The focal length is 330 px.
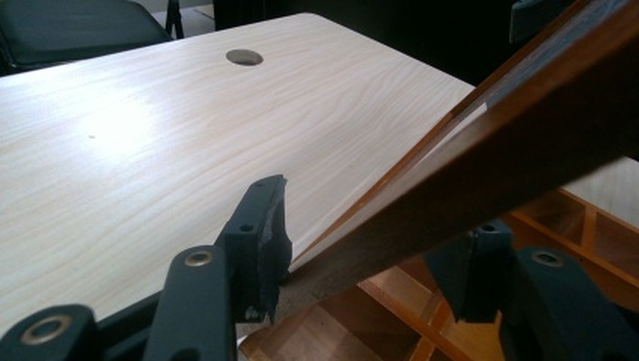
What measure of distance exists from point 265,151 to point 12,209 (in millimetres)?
191

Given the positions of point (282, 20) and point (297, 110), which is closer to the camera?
point (297, 110)

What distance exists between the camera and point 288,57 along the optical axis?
0.471m

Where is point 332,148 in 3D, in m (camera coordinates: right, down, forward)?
(0.013, -0.034, 0.340)

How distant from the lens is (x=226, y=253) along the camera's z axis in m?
0.073

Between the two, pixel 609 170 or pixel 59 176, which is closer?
pixel 59 176

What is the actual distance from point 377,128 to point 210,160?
0.633ft

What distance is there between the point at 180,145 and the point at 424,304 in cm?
24.6

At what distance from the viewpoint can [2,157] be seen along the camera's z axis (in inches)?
10.00

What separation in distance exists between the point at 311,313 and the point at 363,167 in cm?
16.1

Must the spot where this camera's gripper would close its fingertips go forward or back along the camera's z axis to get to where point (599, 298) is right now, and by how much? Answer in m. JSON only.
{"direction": "back", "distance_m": 0.059}

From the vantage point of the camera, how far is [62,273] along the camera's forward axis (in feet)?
0.658

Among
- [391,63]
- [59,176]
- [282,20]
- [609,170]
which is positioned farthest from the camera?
[282,20]

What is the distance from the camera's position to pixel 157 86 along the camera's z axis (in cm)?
35.9

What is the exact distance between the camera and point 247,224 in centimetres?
7.5

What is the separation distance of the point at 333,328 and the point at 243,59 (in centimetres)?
36.8

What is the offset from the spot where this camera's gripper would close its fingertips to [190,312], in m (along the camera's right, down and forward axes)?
(-0.031, 0.014, -0.060)

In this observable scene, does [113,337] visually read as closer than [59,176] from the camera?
Yes

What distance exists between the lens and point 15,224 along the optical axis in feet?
0.713

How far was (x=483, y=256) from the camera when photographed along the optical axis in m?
0.072

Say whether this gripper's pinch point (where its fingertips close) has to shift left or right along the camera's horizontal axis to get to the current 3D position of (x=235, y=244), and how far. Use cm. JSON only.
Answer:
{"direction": "left", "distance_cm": 2.8}

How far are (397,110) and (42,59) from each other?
0.854m

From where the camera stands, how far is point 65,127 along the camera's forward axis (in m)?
0.290

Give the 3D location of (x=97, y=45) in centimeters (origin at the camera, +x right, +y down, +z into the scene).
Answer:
(-56.3, -34.2, 82.1)

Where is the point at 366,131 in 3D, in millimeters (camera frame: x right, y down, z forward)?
(54, -56, 374)

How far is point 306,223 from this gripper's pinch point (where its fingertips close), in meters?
0.154

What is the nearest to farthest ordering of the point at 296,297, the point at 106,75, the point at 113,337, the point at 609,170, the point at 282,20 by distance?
1. the point at 113,337
2. the point at 296,297
3. the point at 106,75
4. the point at 609,170
5. the point at 282,20
